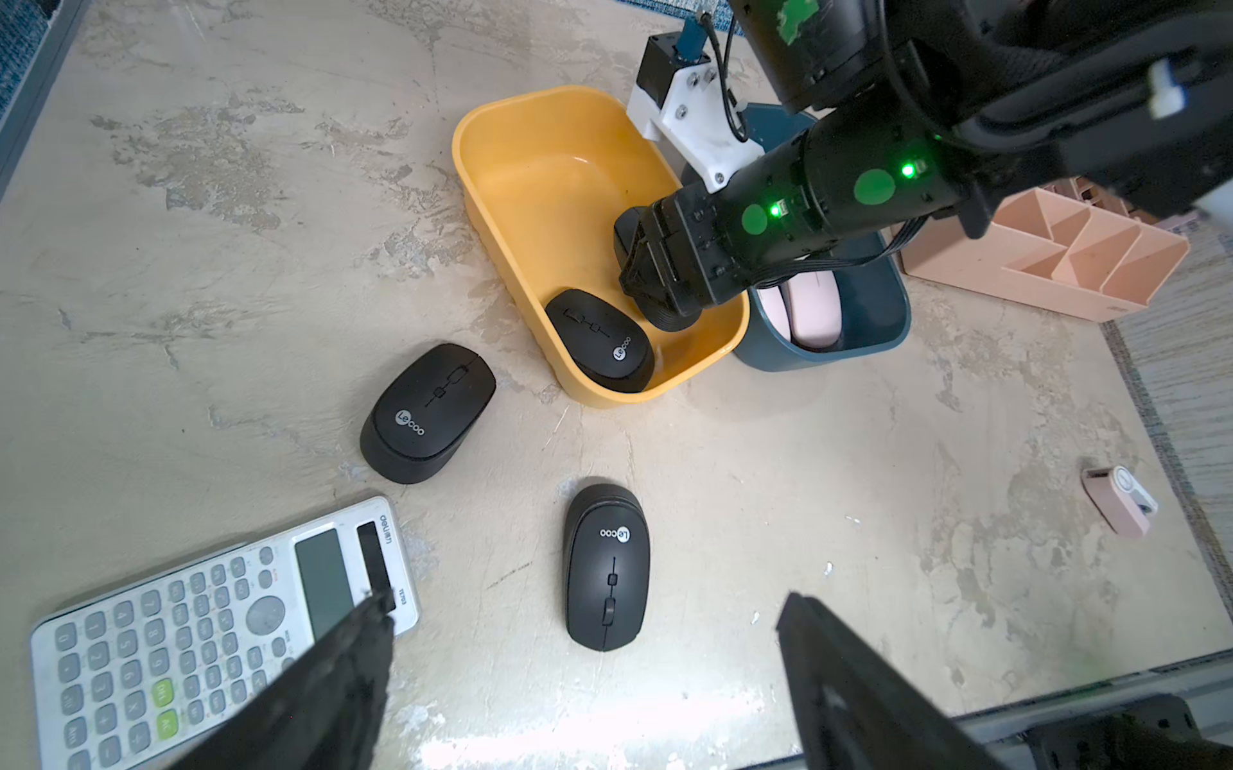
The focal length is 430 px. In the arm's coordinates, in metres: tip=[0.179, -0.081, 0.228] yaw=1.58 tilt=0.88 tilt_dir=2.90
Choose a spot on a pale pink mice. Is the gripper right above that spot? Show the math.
Pale pink mice: pixel (811, 313)
Where the gripper would land: (508, 577)
Offset right in the image ≈ 0.254 m
Offset up in the image ≈ 0.203 m
Image right, in the arm's axes = (cos(yaw), sin(yaw)) = (cos(1.58), sin(1.58)) = (-0.009, 1.000)
Image up, in the arm's axes = (-sin(yaw), cos(yaw)) = (-1.000, -0.009)
Move = offset right × image right + offset up × image up = 0.254 × (-0.009, 1.000) + 0.203 × (-1.000, -0.009) = (-0.205, 0.252) m
Target = tip + move = (0.179, -0.081) + (-0.205, 0.252) = (-0.026, 0.171) m
Length of the move = √((-0.205)² + 0.252²) = 0.325 m
Lined up (within 0.02 m)? 0.325 ≥ 0.02, so no
